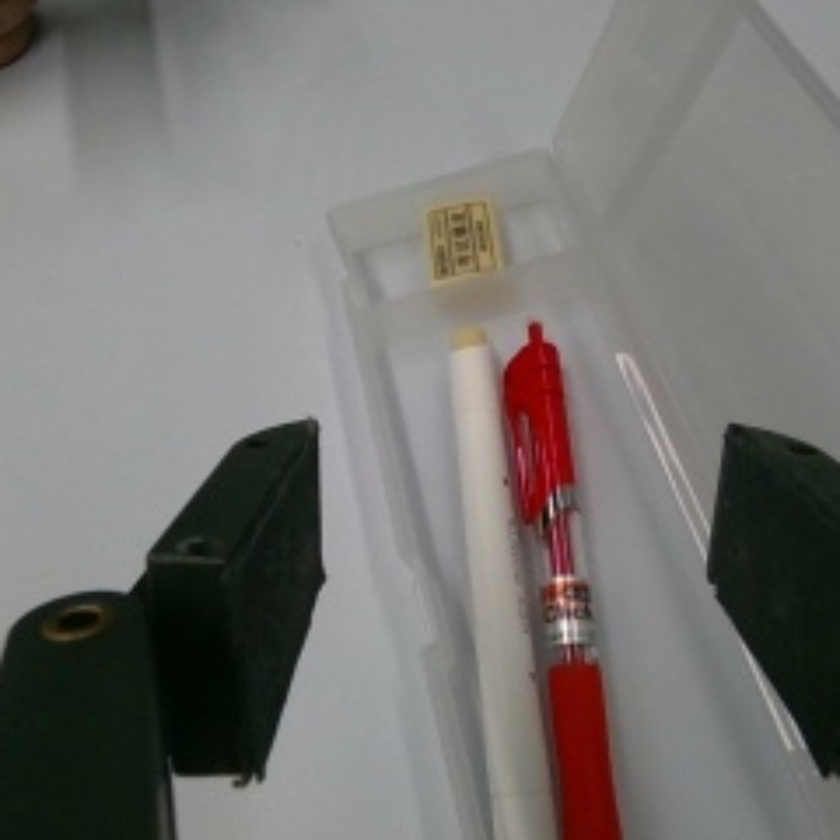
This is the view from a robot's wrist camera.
**If this image loads line by line from the top down, which of the red pen at 533,404 or the white pen at 502,579 appears on screen first?**
the red pen

**Zoomed in at the top of this image and scrolling down, which of the white pen at 502,579 or the red pen at 533,404 comes into view first?**
the red pen

